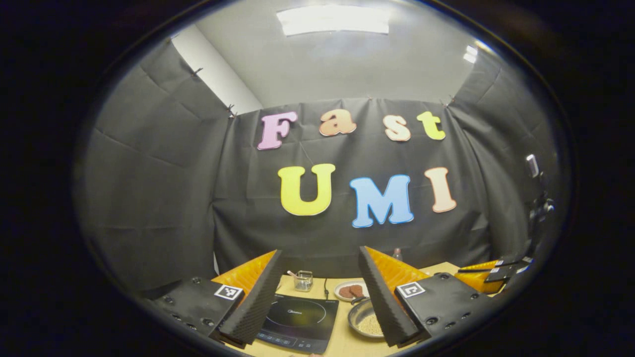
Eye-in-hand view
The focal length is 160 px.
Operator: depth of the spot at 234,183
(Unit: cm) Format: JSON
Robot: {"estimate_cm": 107.6}
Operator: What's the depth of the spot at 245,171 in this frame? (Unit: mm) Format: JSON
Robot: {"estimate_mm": 1110}
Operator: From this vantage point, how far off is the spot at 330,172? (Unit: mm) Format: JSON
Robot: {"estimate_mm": 995}
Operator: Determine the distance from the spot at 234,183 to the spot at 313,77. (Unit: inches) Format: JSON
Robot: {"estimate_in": 106.3}
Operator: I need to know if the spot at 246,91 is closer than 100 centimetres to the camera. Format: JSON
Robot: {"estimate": false}
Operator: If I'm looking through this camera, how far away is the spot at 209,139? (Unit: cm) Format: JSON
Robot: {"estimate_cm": 110.6}
